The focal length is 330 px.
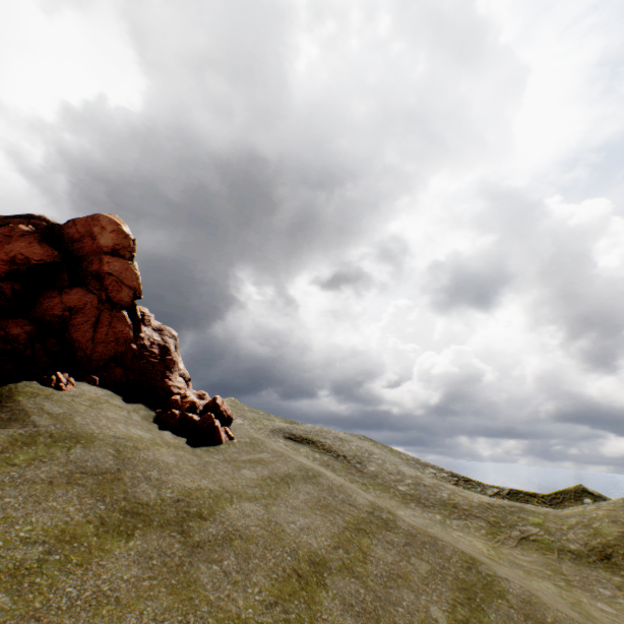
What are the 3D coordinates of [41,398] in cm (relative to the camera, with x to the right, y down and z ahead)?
(-870, 281, 1036)

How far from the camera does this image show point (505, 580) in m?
9.57

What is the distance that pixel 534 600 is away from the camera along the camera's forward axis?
910 cm

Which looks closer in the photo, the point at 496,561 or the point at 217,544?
the point at 217,544

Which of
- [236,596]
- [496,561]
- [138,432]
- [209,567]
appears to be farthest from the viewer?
[496,561]

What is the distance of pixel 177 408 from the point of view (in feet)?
46.4

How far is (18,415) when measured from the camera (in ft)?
29.6

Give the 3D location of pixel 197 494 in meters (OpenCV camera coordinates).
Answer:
(-3.07, 4.92, 8.67)

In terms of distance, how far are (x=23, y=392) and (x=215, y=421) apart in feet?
21.4

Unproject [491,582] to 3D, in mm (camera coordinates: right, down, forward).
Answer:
(5141, 7786, 9300)

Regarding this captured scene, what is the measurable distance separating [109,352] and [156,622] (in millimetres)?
12332

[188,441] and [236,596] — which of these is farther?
[188,441]

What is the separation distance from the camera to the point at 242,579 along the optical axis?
659 centimetres

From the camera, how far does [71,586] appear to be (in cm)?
511

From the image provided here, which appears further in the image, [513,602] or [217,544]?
[513,602]

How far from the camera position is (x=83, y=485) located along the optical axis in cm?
736

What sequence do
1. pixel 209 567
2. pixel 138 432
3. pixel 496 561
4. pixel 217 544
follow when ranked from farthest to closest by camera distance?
pixel 496 561 > pixel 138 432 > pixel 217 544 > pixel 209 567

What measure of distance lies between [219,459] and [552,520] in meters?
26.2

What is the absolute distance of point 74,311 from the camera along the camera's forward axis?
44.6ft

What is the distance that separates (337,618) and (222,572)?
253 cm

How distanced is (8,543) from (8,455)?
274 cm

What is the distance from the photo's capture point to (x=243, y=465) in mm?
11828

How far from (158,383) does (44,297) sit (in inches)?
235
